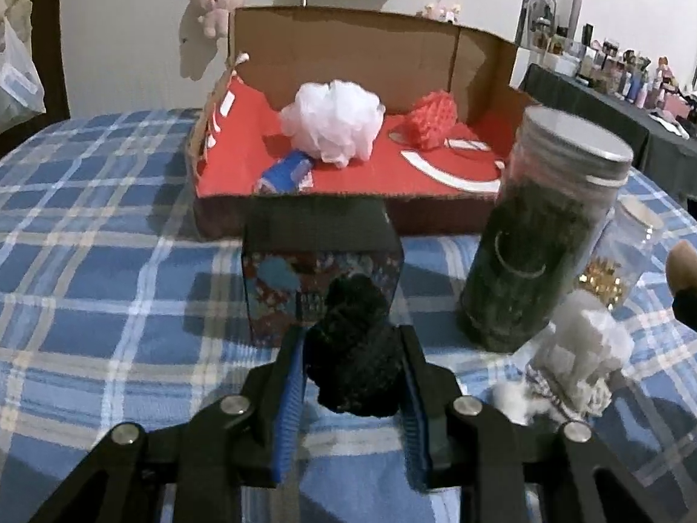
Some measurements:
> Which way in the image should the tall jar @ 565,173 be dragged so it ends up nearer the black pom-pom @ 353,351, left or right?
Left.
> After mirroring the image horizontally, which of the two has the larger x coordinate, the black pom-pom @ 353,351 or the tall jar?
The black pom-pom.
